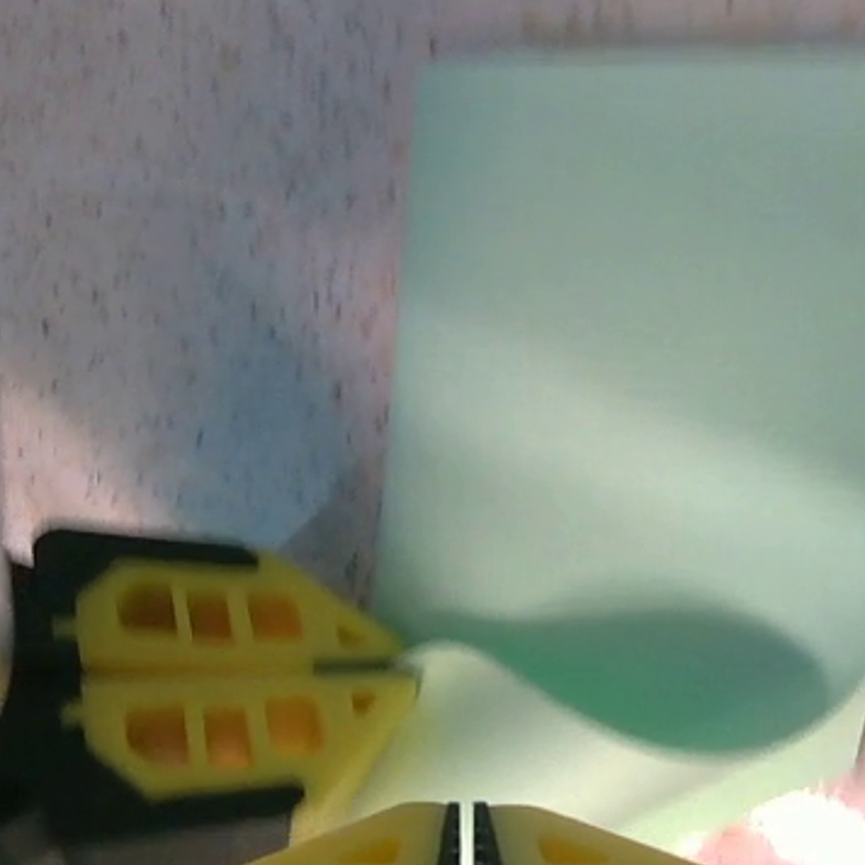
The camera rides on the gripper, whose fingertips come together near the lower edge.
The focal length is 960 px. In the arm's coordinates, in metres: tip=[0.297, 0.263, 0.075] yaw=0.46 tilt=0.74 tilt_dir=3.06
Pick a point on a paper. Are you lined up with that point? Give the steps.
Paper: pixel (696, 273)
Where the gripper would land, going straight down: (740, 680)
Offset right in the picture ≈ -0.007 m
Offset up in the picture ≈ 0.063 m
Picture right, in the arm's axes = (cos(yaw), sin(yaw)) = (cos(0.46), sin(0.46)) = (0.896, 0.444)
Picture up, in the arm's axes = (-sin(yaw), cos(yaw)) = (-0.444, 0.896)
Move = offset right × picture right + offset up × picture up = -0.007 × (0.896, 0.444) + 0.063 × (-0.444, 0.896) = (-0.034, 0.053) m
New position = tip + move = (0.297, 0.263) + (-0.034, 0.053) = (0.263, 0.316) m
Length of the move = √((-0.034)² + 0.053²) = 0.063 m
Lined up (within 0.02 m)? 0.063 ≥ 0.02, so no
